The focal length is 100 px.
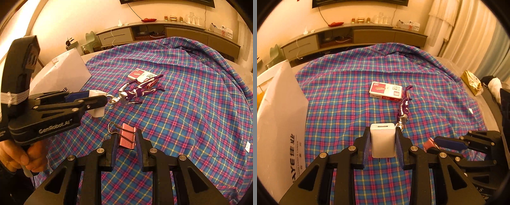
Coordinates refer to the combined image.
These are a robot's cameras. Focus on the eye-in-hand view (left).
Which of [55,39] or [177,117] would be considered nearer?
[177,117]

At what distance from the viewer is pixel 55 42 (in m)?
1.929

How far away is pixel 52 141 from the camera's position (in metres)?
0.187

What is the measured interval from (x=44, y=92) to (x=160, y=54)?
35.9cm

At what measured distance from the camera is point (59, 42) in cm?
190.1

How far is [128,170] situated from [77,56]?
30.8 centimetres

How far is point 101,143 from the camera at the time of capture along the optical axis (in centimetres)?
16.5

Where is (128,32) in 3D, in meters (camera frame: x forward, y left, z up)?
(1.099, -0.022, 1.071)

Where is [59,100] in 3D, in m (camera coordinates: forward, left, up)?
(0.133, 0.111, 0.011)

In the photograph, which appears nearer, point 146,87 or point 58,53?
point 146,87

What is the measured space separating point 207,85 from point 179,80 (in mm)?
72

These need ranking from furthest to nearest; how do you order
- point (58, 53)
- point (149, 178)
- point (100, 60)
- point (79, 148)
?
1. point (58, 53)
2. point (100, 60)
3. point (79, 148)
4. point (149, 178)

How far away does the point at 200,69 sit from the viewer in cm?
17.0

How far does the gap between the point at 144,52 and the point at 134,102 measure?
9.24 inches

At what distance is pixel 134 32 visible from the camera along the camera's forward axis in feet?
3.692

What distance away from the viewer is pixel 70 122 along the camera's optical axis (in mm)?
79

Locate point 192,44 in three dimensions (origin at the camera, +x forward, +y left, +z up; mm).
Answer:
(201, -204, 192)

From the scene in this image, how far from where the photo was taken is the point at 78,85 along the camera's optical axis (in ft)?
0.876

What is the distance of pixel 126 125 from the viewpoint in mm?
128

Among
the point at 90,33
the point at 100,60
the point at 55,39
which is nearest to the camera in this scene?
the point at 100,60

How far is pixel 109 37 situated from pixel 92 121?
1.572 metres

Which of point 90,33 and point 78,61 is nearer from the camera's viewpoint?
point 78,61

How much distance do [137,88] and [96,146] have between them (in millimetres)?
130
